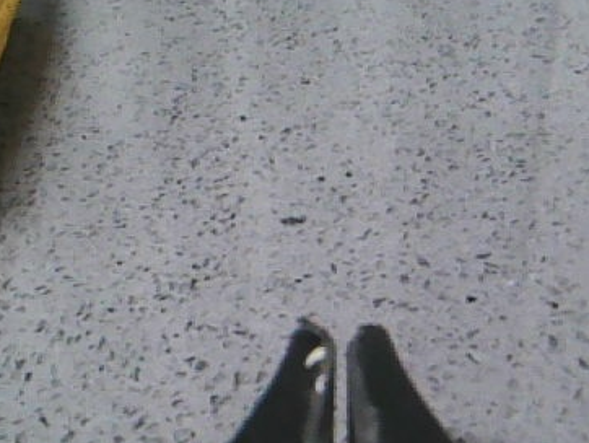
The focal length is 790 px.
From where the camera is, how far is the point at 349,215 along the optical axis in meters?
0.20

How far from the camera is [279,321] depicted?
17.7 centimetres

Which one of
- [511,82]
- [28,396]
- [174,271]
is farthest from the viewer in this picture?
[511,82]

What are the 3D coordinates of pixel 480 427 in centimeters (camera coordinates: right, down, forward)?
(3.5, 3.9, 15.3)

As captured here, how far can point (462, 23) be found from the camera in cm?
27.1

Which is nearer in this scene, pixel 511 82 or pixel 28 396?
pixel 28 396

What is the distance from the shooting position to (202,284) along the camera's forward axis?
0.19 m

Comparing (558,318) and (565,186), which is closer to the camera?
(558,318)

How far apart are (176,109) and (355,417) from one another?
17.0cm

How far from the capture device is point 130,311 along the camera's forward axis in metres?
0.18

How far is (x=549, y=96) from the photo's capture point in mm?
233

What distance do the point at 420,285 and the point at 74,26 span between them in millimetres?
176

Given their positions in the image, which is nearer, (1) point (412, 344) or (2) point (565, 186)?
(1) point (412, 344)

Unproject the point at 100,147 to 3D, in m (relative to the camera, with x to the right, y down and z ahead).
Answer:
(-0.056, -0.021, 0.233)

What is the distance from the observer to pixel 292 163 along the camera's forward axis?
0.718 ft

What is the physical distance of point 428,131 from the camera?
225 mm

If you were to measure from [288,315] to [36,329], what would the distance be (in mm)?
56

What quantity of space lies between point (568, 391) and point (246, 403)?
6.3cm

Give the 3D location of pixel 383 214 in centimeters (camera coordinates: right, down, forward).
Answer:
(2.2, -0.2, 20.0)

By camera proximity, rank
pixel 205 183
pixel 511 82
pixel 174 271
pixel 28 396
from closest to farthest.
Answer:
pixel 28 396
pixel 174 271
pixel 205 183
pixel 511 82

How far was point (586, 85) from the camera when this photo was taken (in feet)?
0.77

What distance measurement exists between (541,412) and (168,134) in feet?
0.43

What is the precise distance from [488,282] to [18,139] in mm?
143
